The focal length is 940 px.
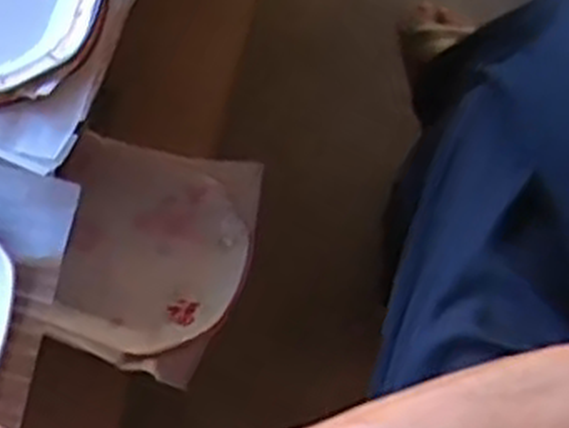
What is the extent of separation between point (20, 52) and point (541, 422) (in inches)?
16.45

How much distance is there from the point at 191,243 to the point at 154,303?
2.46 inches

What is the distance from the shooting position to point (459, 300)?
0.606 metres

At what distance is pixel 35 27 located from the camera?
0.625 m

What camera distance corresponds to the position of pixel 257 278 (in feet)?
3.636

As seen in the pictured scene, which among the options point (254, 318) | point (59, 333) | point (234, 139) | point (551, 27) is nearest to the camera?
point (551, 27)

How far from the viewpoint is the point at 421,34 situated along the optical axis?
3.790ft

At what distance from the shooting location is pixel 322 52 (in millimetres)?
1327

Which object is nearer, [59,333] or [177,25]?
[59,333]

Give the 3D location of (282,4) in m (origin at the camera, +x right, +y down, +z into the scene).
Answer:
(-0.005, -0.282, 1.303)

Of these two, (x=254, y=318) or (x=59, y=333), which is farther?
(x=254, y=318)

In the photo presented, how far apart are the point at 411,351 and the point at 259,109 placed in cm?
75.7

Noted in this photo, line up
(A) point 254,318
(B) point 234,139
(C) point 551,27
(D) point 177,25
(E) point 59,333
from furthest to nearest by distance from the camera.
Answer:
(B) point 234,139 > (A) point 254,318 > (D) point 177,25 > (E) point 59,333 > (C) point 551,27

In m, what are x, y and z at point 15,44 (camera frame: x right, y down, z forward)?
(-0.180, -0.114, 0.623)

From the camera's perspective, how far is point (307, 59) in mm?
1322

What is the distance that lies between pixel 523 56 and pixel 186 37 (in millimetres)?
392

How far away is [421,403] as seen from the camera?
37.8 cm

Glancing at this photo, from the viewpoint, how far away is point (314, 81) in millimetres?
1323

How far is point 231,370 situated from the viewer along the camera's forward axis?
3.495 feet

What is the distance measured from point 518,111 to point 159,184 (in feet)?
1.045

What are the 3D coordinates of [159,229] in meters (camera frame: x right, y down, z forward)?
(-0.112, 0.014, 0.839)

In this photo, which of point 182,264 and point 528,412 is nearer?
point 528,412

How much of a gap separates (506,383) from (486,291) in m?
0.237
